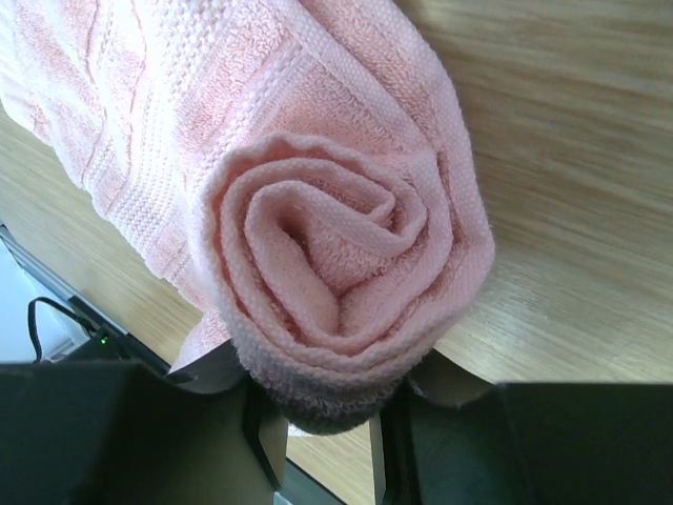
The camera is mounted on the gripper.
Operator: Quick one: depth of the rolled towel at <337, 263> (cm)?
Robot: around 9.9 cm
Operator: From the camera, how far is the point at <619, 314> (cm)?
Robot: around 11.3 cm
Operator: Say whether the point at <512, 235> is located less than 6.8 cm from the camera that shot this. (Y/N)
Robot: N
